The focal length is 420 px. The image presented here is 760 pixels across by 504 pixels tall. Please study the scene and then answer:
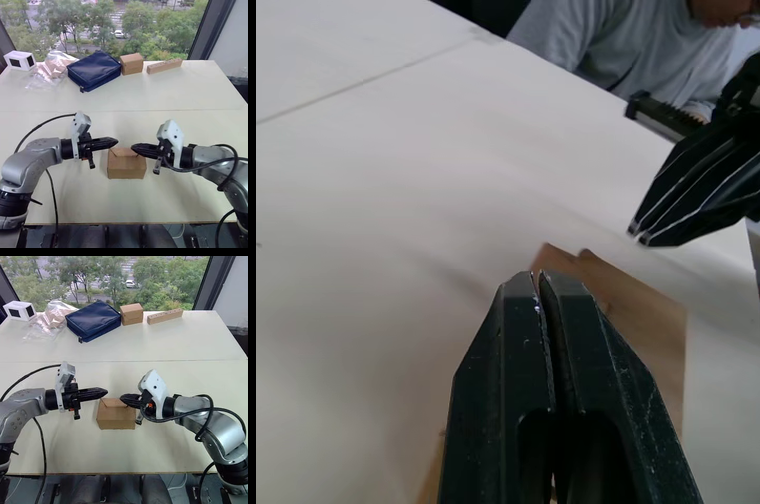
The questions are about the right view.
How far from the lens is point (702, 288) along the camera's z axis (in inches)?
12.35

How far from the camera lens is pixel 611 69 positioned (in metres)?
0.916

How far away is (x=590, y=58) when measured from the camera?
0.904 m

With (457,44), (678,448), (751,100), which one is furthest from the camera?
(457,44)

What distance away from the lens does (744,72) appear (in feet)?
0.571

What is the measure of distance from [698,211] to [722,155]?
32mm

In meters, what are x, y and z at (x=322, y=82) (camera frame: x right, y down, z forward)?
(-0.140, -0.128, 0.304)

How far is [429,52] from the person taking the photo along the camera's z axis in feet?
1.351

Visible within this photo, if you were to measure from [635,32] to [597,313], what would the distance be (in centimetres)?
95.3

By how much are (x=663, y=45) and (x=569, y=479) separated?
1.021 meters

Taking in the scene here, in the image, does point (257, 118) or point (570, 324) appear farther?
point (257, 118)

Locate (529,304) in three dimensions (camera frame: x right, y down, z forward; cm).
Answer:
(0.4, 0.9, 7.4)

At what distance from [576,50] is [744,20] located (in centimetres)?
31.5

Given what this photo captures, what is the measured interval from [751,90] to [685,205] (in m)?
0.071

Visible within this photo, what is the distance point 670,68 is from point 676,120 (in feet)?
2.891

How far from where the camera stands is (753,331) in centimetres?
30.1

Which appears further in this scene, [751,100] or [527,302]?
[751,100]

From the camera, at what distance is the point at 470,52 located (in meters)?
0.455

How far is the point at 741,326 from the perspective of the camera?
300 mm

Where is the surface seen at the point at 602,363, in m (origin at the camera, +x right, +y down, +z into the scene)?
(0.014, 0.017, 0.063)

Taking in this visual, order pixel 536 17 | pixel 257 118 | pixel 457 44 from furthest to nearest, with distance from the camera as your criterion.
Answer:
pixel 536 17, pixel 457 44, pixel 257 118

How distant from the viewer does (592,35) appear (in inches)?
33.09
